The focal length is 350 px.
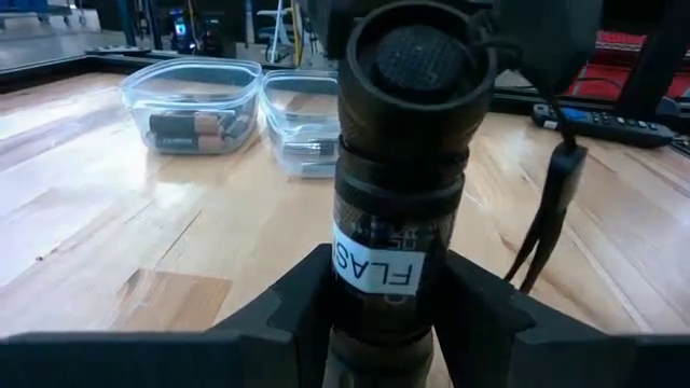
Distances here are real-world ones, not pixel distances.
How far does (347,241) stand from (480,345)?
3.4 cm

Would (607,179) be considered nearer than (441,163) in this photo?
No

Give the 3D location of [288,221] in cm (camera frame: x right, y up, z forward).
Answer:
(-3.5, -1.4, 20.5)

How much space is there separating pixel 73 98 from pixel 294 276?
423 millimetres

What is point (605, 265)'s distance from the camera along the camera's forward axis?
0.192m

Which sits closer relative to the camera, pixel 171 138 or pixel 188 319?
pixel 188 319

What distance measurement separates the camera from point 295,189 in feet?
0.785

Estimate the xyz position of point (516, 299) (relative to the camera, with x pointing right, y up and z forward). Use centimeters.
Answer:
(3.4, -2.0, 6.9)

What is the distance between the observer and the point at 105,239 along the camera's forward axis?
0.584ft

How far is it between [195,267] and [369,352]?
111 millimetres

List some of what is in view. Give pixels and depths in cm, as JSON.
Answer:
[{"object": "tail cap", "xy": [418, 65], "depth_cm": 6.0}, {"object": "flashlight", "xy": [404, 233], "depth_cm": 7.1}]

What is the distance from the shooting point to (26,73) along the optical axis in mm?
393

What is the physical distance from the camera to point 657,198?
270 millimetres

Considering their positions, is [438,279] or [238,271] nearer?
[438,279]

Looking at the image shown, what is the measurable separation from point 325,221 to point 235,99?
0.132m

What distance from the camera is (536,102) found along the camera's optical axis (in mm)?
445

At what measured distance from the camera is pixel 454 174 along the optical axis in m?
0.069

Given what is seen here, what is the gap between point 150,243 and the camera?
0.179 m
